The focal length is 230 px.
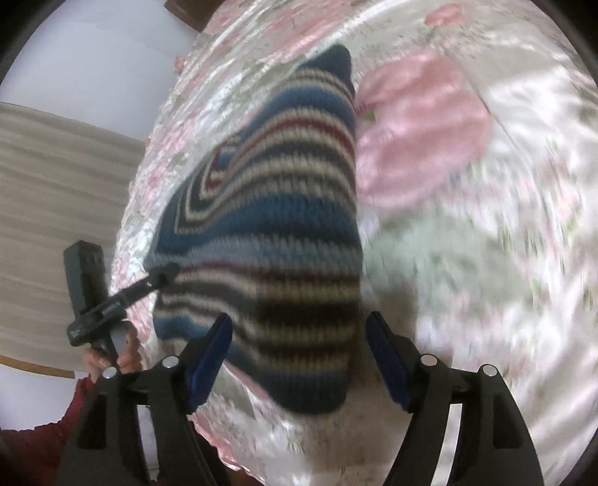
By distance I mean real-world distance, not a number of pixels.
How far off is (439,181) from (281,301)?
0.121 m

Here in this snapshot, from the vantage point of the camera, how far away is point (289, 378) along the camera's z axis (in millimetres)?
116

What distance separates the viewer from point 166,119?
0.788 metres

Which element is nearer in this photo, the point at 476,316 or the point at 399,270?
the point at 476,316

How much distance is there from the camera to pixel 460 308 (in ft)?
0.341

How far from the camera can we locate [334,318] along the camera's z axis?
121 millimetres

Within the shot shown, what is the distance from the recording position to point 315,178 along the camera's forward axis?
0.124m

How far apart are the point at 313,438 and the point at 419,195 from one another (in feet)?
0.672

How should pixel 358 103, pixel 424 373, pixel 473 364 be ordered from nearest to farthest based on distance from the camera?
pixel 424 373 → pixel 473 364 → pixel 358 103

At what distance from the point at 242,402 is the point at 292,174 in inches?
8.89

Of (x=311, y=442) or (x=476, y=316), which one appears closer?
(x=476, y=316)

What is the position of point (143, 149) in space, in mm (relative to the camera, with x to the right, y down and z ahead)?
(-1065, -727, 1202)

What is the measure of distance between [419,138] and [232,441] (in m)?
0.366

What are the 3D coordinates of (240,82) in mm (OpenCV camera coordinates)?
(-132, -395, 408)

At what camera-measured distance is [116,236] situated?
110.1 centimetres

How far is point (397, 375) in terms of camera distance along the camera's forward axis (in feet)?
0.231

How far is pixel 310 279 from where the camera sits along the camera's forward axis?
0.118 m

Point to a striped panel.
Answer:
[56, 224]
